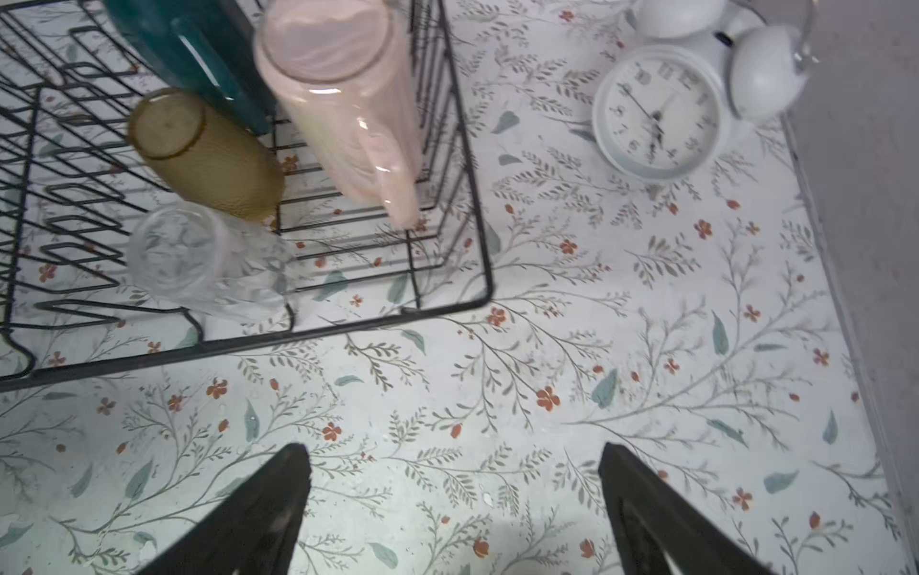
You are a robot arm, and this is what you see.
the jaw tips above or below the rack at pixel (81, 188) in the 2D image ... below
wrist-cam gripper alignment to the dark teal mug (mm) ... left 181 / up 129
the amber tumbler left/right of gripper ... left
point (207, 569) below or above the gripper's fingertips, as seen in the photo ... below
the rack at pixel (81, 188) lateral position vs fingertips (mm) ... left 368
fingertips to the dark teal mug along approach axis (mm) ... 197
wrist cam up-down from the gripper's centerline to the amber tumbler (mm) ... up 62
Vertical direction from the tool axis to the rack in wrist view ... up
